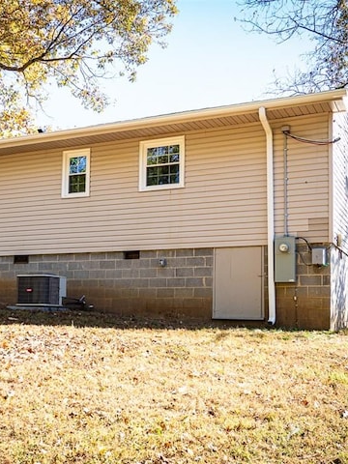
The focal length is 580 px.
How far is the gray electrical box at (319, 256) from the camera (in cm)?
925.8
